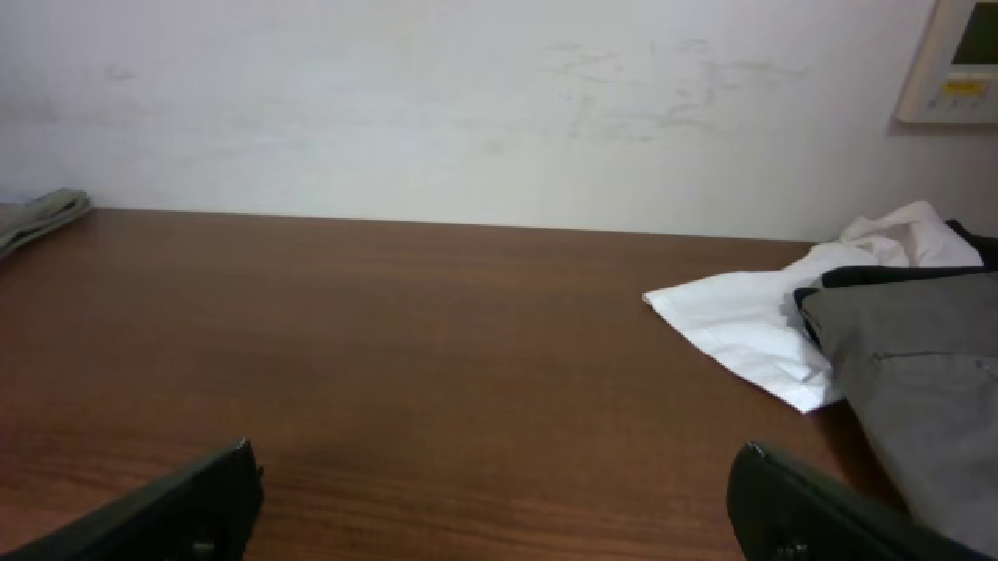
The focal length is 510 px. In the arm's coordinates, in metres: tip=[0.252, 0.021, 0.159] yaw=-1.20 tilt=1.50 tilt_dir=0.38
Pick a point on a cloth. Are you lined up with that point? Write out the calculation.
Cloth: at (729, 310)
Going straight down, the gripper lands: below the image
Gap right in the image ≈ 0.209 m
Gap up in the image ≈ 0.324 m
Image right, in the arm's axes = (cos(yaw), sin(yaw)) = (cos(-1.20), sin(-1.20)) = (0.362, -0.932)
Image up, in the arm's axes = (-sin(yaw), cos(yaw)) = (0.932, 0.362)
Move = gap right × image right + gap up × image up = 0.209 × (0.362, -0.932) + 0.324 × (0.932, 0.362) = (0.378, -0.077) m
New position = tip + move = (0.252, 0.021) + (0.378, -0.077) = (0.630, -0.056) m
Length of the move = √(0.378² + (-0.077)²) = 0.386 m
Lined up (within 0.02 m)? 0.386 ≥ 0.02, so no
